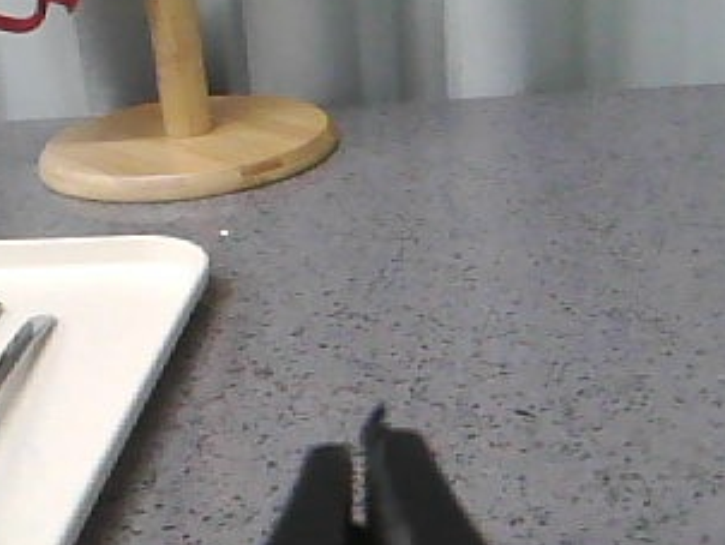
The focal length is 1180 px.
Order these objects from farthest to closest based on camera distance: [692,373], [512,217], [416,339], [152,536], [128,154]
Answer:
[128,154]
[512,217]
[416,339]
[692,373]
[152,536]

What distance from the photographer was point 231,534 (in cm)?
30.2

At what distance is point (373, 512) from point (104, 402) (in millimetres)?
281

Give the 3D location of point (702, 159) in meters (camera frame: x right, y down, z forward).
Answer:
(0.154, -0.051, 0.538)

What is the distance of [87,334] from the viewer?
41.0 centimetres

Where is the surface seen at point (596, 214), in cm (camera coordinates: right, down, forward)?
(9.6, -2.4, 48.4)

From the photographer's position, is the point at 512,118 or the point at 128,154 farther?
the point at 512,118

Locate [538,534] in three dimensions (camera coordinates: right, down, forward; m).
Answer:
(0.043, 0.063, 0.292)

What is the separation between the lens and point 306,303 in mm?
426

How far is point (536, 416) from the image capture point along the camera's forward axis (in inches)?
13.51

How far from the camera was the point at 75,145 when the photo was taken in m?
0.59

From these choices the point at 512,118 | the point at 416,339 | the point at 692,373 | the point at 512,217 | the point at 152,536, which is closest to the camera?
the point at 152,536

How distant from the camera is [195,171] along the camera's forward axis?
0.54m

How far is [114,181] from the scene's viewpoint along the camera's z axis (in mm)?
540

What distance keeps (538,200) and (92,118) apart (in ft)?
0.86

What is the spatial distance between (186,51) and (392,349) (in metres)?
0.25

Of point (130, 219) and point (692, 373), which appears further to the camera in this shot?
point (130, 219)

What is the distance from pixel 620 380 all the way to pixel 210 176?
0.799 feet

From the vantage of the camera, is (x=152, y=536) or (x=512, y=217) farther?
(x=512, y=217)

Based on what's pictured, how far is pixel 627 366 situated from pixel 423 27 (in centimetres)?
34.5

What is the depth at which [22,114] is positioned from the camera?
2.300ft

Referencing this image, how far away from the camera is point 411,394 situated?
359 mm

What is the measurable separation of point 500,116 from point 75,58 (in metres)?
0.25
